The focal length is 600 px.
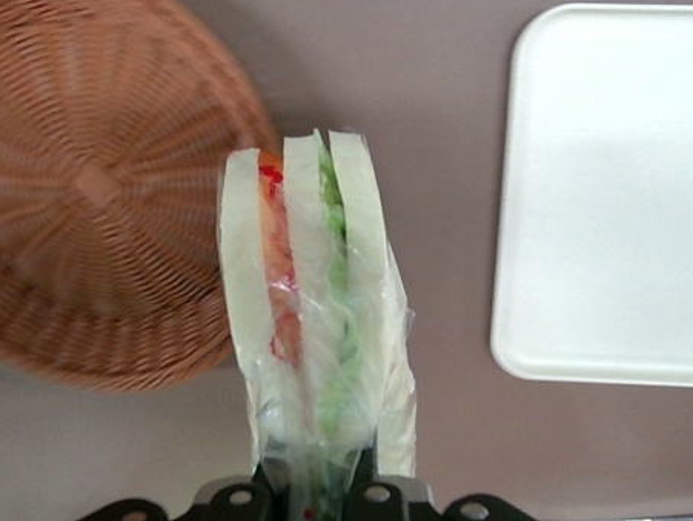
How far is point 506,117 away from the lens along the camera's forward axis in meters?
0.384

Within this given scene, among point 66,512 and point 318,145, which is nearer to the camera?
point 318,145

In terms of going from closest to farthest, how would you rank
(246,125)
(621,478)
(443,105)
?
(246,125) → (443,105) → (621,478)

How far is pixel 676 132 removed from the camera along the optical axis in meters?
0.369

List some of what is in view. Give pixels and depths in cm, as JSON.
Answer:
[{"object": "sandwich", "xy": [314, 320], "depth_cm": 15.1}]

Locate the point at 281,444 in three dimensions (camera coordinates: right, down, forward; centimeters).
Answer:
(-1.5, 4.3, 14.0)

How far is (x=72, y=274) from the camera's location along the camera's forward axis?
46.8 centimetres

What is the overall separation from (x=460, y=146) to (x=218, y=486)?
31.5 cm

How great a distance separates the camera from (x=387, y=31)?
37.5cm

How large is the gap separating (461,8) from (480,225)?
145 millimetres

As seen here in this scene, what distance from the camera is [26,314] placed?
18.56 inches

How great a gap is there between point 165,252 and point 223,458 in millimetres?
206

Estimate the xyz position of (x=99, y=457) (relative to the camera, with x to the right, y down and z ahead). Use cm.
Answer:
(-22.3, 17.8, 56.2)

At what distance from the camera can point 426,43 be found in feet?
1.229

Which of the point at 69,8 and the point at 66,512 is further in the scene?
the point at 66,512

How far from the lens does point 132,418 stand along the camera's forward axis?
0.538 m

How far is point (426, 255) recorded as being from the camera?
1.421ft

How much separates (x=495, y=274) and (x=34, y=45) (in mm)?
347
